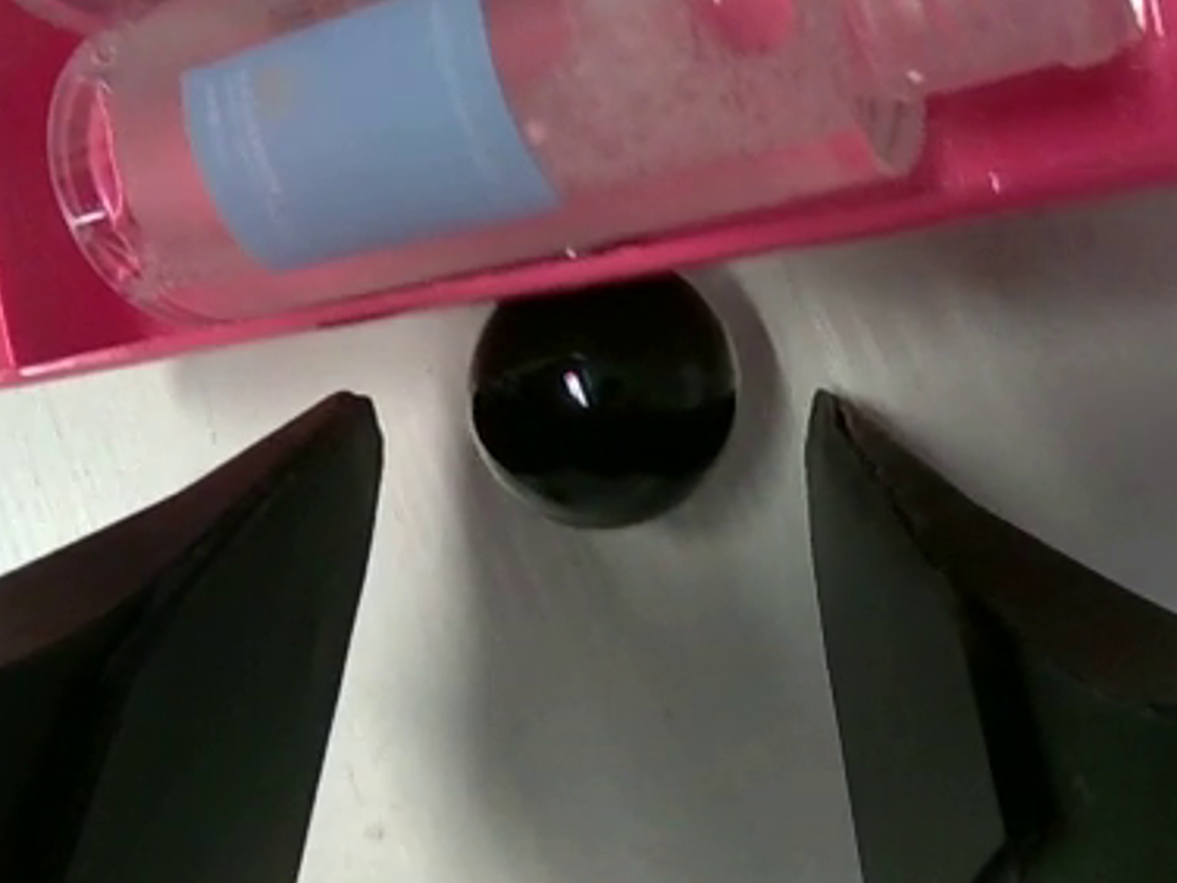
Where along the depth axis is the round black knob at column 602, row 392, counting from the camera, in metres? ~0.125 m.
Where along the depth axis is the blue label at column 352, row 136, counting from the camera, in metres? ~0.119 m.
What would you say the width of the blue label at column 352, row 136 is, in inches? ~0.9 in.
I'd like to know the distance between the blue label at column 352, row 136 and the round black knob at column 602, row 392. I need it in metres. ~0.035 m.
